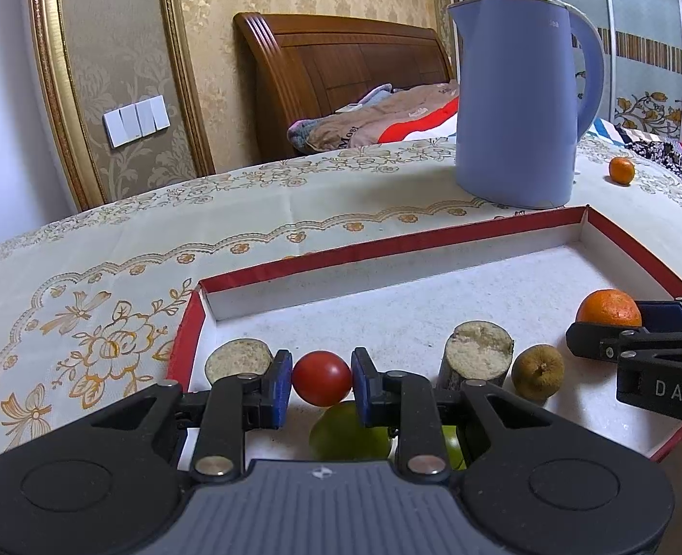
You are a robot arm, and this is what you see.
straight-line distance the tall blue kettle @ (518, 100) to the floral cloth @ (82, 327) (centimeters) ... 45.3
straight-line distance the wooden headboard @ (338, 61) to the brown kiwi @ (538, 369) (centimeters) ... 140.8
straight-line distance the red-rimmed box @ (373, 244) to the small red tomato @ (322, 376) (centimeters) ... 12.0
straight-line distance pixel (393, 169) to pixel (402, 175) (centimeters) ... 2.4
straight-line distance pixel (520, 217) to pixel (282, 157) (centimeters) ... 97.5
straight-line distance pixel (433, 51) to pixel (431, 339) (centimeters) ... 242.9
